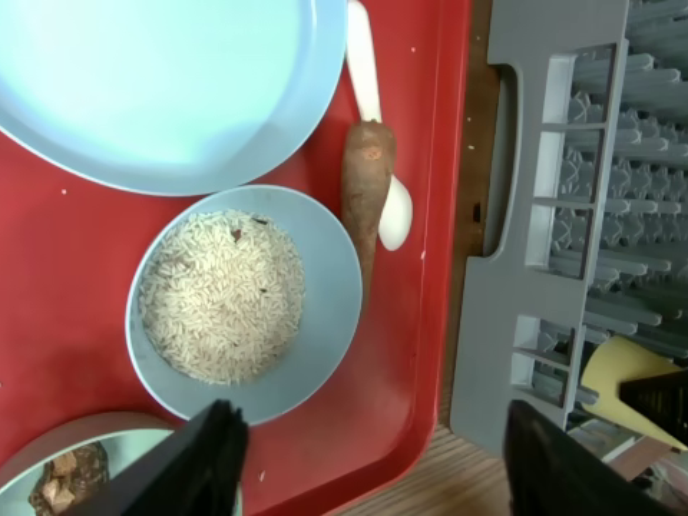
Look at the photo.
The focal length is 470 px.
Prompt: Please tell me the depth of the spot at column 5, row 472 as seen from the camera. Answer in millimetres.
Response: Its depth is about 206 mm.

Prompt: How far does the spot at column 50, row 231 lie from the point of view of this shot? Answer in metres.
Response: Looks like 0.214 m.

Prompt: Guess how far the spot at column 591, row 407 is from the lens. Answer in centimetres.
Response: Estimated at 38.1 cm.

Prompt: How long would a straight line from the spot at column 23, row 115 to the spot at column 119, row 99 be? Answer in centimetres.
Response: approx 3.8 cm

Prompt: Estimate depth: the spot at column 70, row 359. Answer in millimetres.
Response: Depth: 228 mm.

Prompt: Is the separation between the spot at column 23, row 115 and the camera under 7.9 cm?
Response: no

